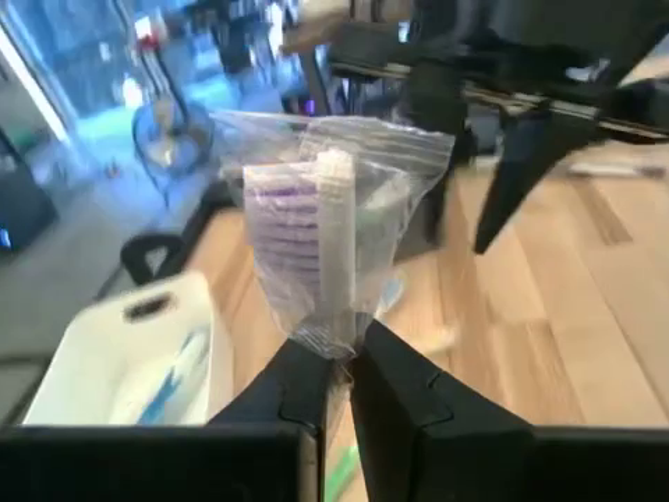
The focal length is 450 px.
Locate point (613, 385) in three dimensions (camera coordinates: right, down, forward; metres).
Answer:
(0.183, 0.089, 0.308)

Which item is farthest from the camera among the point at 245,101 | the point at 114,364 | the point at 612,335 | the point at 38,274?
the point at 245,101

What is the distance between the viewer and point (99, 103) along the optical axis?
3967 millimetres

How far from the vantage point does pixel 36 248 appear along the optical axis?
3.063 m

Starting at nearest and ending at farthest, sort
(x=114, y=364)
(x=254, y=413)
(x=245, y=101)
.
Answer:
(x=254, y=413) → (x=114, y=364) → (x=245, y=101)

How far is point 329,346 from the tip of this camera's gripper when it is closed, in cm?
2.7

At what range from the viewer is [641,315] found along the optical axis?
1.136ft

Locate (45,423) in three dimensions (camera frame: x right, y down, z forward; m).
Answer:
(-0.220, 0.131, 0.324)

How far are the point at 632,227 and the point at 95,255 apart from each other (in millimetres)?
2879

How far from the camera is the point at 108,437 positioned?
0.106ft

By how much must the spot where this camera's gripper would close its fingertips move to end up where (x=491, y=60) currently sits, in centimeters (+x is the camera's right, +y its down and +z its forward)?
(7.2, -11.0, 10.9)

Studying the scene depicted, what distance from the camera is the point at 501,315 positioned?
1.252ft

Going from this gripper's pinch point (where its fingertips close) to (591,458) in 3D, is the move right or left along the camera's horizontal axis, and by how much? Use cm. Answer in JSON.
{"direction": "right", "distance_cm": 1.8}

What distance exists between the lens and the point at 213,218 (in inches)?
26.83

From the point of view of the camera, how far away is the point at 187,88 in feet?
12.107

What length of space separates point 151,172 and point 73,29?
1563 millimetres

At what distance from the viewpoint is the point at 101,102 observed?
3957 millimetres

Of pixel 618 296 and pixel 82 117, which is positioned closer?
pixel 618 296

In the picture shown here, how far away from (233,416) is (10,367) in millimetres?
2520

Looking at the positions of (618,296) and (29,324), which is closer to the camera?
(618,296)

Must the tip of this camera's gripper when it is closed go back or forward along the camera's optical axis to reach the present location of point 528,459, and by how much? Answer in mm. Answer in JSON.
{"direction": "back", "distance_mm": 72}

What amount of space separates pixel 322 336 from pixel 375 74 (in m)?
0.175

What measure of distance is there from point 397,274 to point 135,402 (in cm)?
27.6

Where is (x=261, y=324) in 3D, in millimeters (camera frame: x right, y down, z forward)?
(-75, 74, 455)

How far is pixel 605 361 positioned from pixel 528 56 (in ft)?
0.727

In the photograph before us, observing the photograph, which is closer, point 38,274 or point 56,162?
point 38,274

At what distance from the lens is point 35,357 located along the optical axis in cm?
200.7
